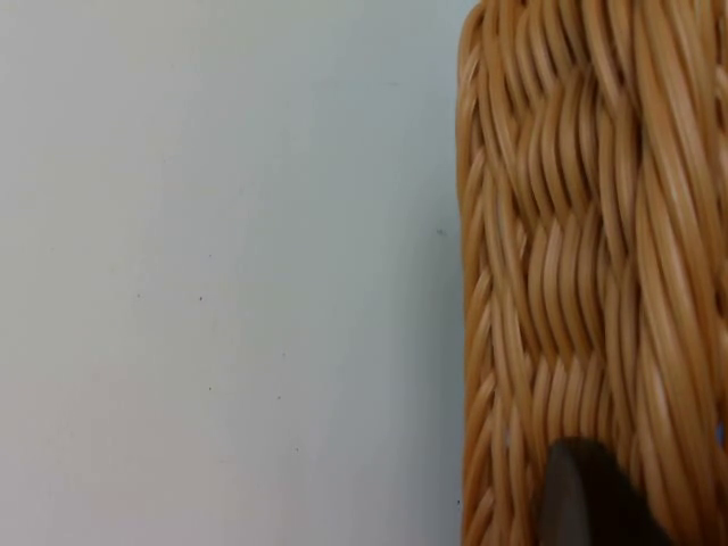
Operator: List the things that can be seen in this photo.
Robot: A wicker basket, a pale surface with tiny dark specks, and a dark gripper tip at the bottom edge are in view.
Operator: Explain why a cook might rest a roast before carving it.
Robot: Resting lets the juices settle back through the meat, so less runs out when it is cut.
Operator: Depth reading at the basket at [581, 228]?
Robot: roughly 5.1 inches
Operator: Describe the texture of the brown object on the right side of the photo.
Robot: It has a woven texture made of thin, glossy strands that overlap and twist together.
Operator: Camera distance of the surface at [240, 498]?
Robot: roughly 9.6 inches
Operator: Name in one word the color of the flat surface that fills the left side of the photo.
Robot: White
